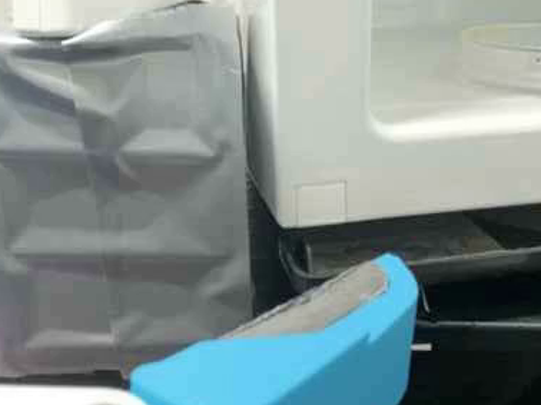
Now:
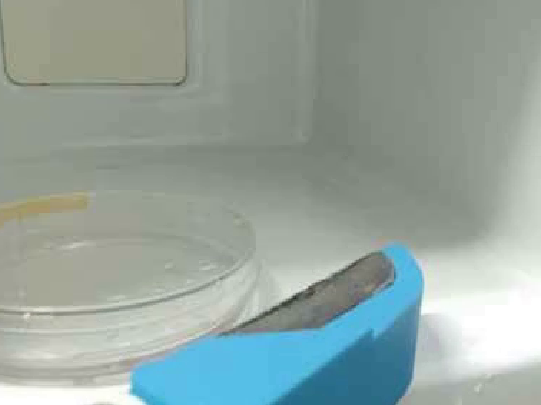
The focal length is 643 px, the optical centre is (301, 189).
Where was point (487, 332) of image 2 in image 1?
out of view
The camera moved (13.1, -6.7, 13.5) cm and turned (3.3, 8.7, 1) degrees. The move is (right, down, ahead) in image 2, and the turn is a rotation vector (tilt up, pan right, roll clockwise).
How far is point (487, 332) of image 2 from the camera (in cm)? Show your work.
Match in image 1: out of view, so can't triangulate
Depth by eye ≈ 18.4 cm
